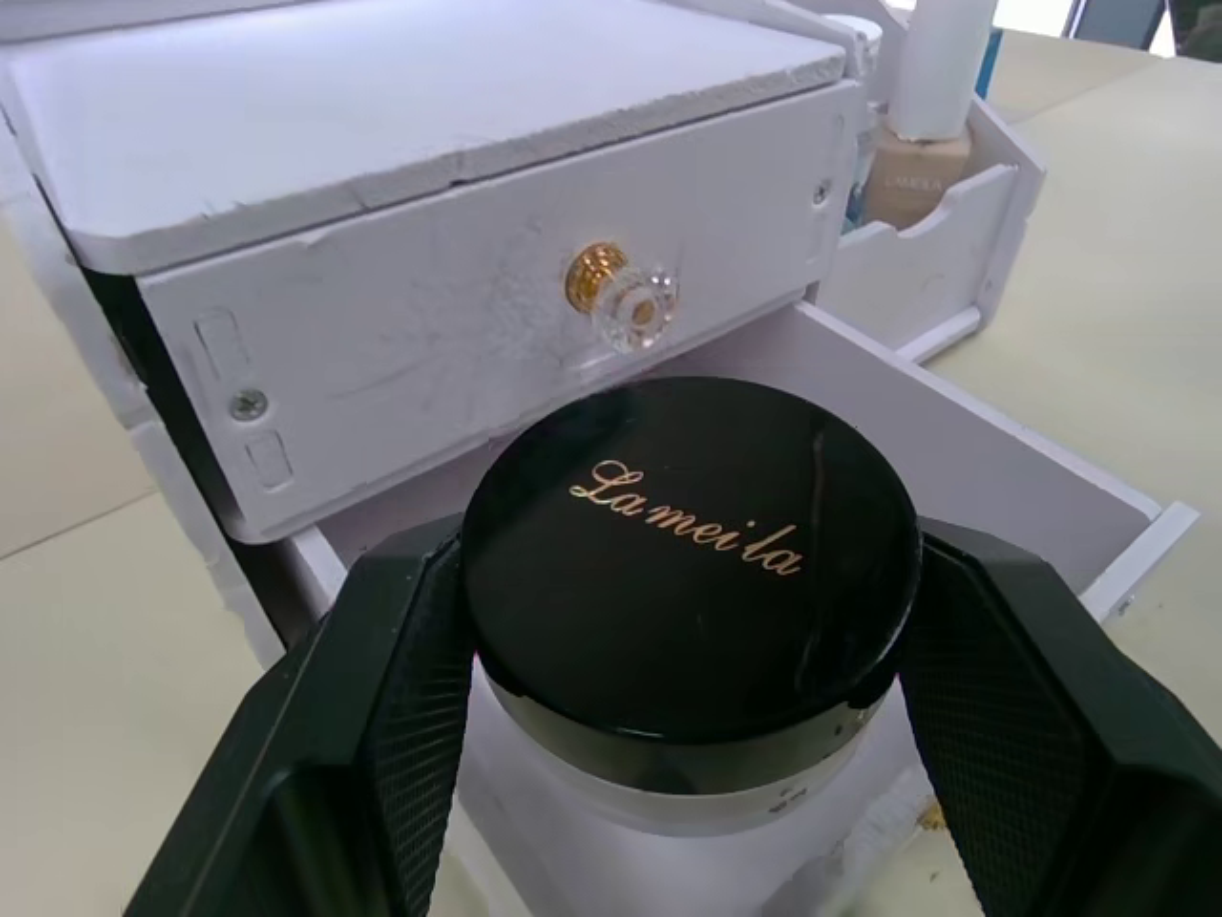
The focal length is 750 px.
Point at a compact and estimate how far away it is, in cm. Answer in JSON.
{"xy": [690, 556], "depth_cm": 8.1}
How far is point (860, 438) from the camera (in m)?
0.090
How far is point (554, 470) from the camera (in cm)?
9.1
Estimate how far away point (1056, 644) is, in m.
0.064
